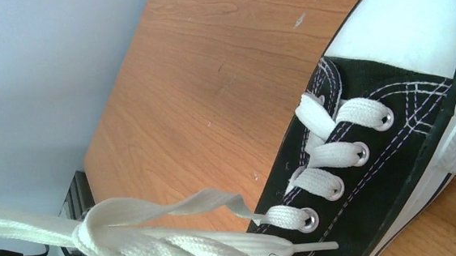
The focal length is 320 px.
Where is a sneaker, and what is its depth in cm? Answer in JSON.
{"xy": [389, 123], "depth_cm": 12.4}
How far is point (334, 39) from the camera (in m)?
0.163
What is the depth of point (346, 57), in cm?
14.7
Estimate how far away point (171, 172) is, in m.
0.334
